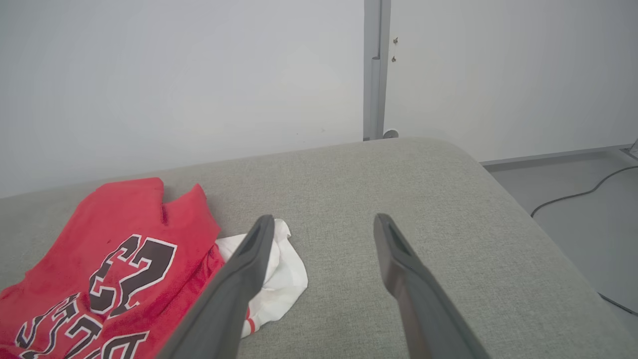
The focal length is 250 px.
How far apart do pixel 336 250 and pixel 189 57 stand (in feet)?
1.567

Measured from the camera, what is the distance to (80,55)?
453 millimetres

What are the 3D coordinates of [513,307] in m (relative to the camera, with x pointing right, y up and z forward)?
(0.182, -0.121, 0.223)

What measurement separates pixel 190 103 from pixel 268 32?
0.764 feet

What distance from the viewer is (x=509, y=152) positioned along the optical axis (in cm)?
85.6

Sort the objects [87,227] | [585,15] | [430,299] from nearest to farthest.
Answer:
[430,299] < [87,227] < [585,15]

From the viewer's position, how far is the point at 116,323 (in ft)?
0.635

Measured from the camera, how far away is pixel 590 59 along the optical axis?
665 millimetres

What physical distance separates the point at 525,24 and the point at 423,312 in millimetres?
838

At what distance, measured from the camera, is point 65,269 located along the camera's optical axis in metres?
0.269

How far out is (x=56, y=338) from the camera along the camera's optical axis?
200 mm

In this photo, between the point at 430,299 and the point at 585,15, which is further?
the point at 585,15

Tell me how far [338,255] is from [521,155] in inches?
37.33

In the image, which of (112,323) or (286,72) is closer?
(112,323)

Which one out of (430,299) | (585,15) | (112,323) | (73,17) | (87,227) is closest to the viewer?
(430,299)

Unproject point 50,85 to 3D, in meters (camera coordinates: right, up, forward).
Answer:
(-0.551, 0.192, 0.475)

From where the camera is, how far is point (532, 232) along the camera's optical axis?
0.285 meters

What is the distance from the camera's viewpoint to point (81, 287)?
251 millimetres

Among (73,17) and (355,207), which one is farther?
(73,17)

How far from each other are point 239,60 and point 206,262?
1.399ft

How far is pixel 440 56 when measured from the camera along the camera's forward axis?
615 mm

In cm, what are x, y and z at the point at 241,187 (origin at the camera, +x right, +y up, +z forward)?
(-11.8, -1.4, 38.2)

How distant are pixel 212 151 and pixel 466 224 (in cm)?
57.6
